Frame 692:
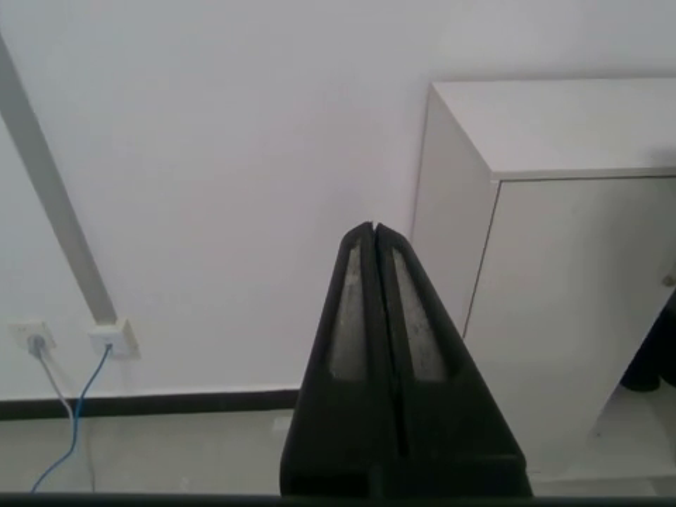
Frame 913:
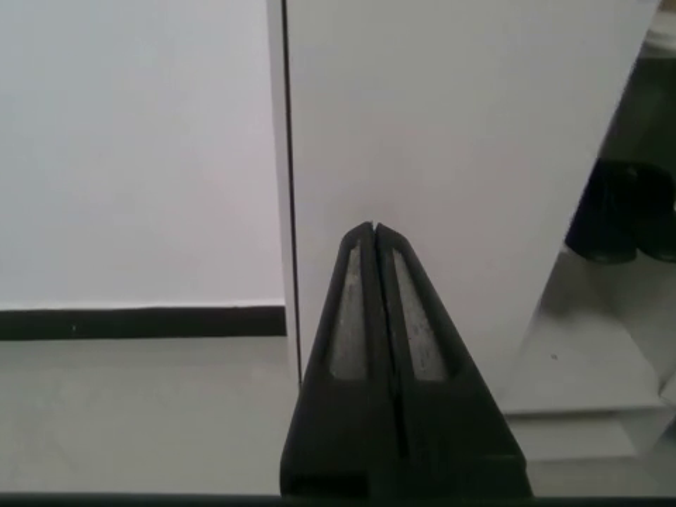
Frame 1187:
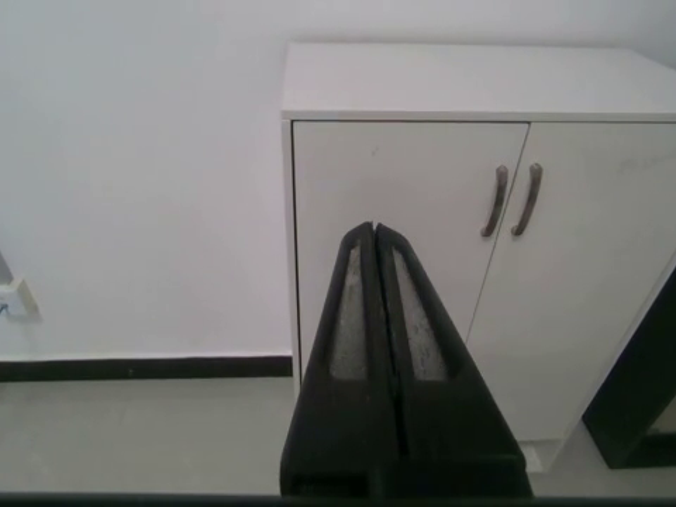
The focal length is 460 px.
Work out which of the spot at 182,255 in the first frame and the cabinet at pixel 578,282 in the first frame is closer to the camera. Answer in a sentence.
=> It's the cabinet at pixel 578,282 in the first frame.
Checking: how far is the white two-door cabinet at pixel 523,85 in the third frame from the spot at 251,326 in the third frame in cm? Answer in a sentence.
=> It comes to 71.0 centimetres.
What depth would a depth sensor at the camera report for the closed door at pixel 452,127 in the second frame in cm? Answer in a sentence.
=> It's about 32.7 centimetres away.
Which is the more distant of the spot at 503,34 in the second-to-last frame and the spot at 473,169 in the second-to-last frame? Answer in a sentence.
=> The spot at 473,169 in the second-to-last frame lies farther out.
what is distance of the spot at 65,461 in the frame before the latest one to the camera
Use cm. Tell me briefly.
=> About 65.2 centimetres from the camera.
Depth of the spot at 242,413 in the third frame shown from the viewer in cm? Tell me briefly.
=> Depth: 101.6 centimetres.
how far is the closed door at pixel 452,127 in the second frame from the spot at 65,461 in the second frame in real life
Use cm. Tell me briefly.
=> Somewhere around 69.1 centimetres.
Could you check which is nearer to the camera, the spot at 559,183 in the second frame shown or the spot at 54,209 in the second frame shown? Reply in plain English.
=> The spot at 559,183 in the second frame shown, it seems.
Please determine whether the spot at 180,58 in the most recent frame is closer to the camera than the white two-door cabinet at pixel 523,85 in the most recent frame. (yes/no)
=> no
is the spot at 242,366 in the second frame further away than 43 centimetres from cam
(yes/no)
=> yes
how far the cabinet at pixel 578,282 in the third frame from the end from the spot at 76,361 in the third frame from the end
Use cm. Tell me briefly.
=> roughly 92.5 centimetres
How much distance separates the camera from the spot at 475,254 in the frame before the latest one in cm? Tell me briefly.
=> Roughly 40.0 centimetres from the viewpoint.
